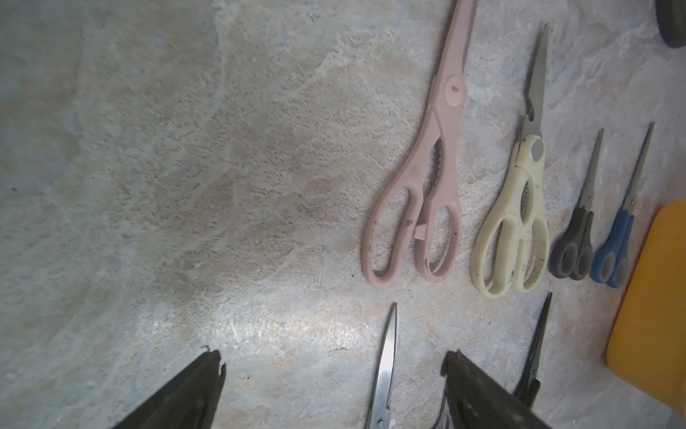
In the left-right direction, the blue-handled scissors @ [611, 261] is displaced from the claw by 29.6 cm to the right.
Along the gripper's pointing direction, the blue-handled scissors @ [611, 261] lies ahead of the fingertips by 15.0 cm.
